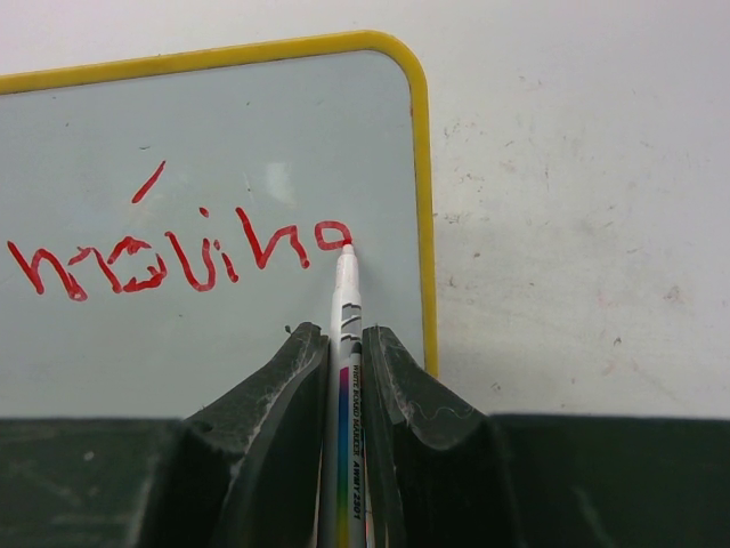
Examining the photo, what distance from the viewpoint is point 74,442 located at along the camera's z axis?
0.099 feet

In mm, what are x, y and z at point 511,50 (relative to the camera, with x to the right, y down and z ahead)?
(140, -213, 472)

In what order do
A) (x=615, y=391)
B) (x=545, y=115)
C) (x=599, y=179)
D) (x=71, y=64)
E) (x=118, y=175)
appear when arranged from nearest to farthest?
(x=118, y=175) < (x=615, y=391) < (x=599, y=179) < (x=545, y=115) < (x=71, y=64)

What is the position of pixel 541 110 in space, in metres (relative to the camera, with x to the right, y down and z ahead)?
(0.151, -0.141, 0.427)

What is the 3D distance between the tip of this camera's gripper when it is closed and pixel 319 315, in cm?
6.5

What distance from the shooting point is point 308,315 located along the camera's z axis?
21.3cm

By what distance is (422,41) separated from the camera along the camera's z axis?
0.488 meters

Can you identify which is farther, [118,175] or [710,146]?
[710,146]

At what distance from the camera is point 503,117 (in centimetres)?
42.6

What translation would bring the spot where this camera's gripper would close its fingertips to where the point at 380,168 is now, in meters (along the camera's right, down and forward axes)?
(0.012, -0.057, 0.034)

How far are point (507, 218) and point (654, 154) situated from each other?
0.137 metres

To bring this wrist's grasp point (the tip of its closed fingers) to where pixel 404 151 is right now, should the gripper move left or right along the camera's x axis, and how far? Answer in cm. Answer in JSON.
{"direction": "right", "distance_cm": 2.1}

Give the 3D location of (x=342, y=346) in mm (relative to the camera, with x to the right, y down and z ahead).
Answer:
(-6, 20, 138)

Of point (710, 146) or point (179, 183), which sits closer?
point (179, 183)

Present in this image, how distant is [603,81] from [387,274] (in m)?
0.357

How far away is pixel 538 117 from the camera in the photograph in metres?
0.423

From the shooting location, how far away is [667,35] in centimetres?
46.9

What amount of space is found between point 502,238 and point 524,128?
11.6 centimetres

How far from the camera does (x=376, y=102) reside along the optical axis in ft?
0.565

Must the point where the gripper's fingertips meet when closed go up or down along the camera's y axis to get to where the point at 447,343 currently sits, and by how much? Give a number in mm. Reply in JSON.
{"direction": "down", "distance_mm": 26}

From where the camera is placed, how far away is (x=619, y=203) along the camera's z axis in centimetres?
37.1

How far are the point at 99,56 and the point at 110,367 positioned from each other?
1.388 ft

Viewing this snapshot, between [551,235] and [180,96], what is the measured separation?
277mm

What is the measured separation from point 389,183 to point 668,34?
0.443 metres

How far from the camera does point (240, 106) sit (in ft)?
0.559

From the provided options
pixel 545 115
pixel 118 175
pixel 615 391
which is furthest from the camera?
pixel 545 115
